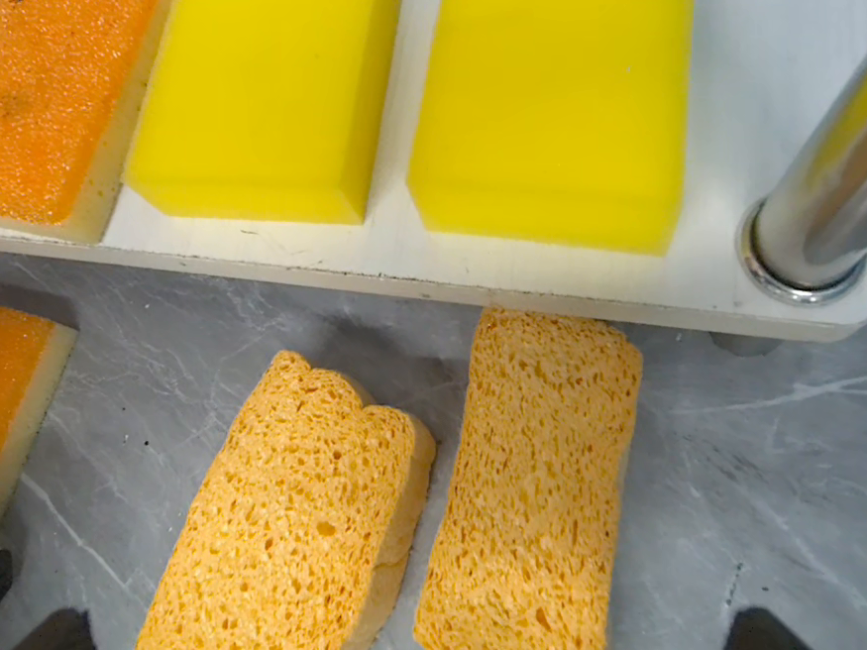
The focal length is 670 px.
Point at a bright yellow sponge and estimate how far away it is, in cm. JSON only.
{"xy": [549, 143], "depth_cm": 17.3}
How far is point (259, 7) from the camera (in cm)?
21.3
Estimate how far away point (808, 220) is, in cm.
15.1
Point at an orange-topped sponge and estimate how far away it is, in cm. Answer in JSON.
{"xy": [27, 139], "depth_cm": 22.3}
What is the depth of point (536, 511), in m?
0.204
